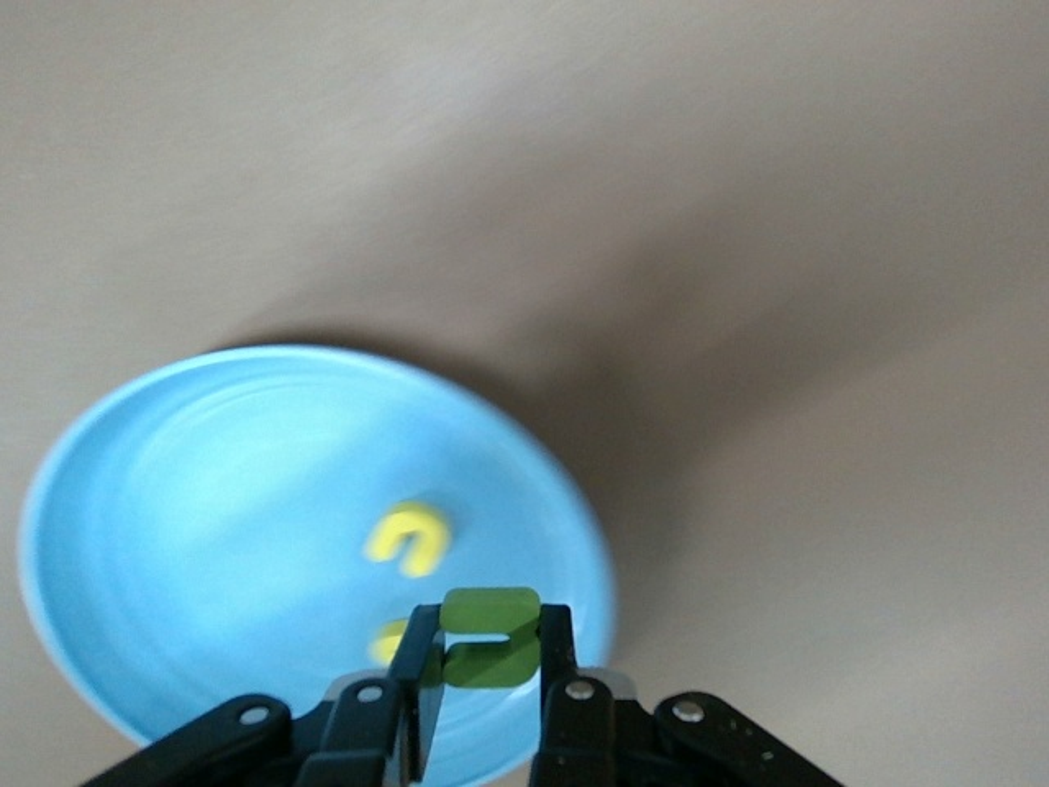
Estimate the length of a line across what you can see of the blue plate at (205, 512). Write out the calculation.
Actual size: about 18.3 cm
Opposite edges: (22, 574), (568, 480)
Size in pixels = sqrt((568 - 22)^2 + (574 - 480)^2) = 554 px
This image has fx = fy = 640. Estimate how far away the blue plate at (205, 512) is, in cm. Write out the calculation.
Depth = focal length * actual size / size in pixels = 640 * 18.3 / 554 = 21.1 cm
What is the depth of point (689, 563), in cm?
24.2
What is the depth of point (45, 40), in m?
0.173
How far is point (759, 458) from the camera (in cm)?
22.5
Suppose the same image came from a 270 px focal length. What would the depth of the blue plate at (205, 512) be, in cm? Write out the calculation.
Depth = focal length * actual size / size in pixels = 270 * 18.3 / 554 = 8.9 cm
